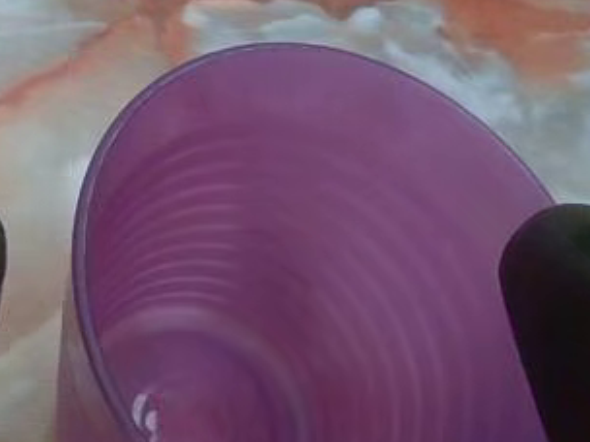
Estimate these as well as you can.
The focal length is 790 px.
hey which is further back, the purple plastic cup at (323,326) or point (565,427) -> purple plastic cup at (323,326)
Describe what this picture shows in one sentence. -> A purple, ridged plastic cup is seen from above at an angle, over a marble-patterned surface, with dark gripper fingers at the edges of the view.
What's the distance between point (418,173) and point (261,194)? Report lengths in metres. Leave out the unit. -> 0.028
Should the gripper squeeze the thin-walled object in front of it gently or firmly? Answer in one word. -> Gently
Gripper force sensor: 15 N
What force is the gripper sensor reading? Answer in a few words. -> 15 N
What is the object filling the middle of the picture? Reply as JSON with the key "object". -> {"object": "purple plastic cup"}
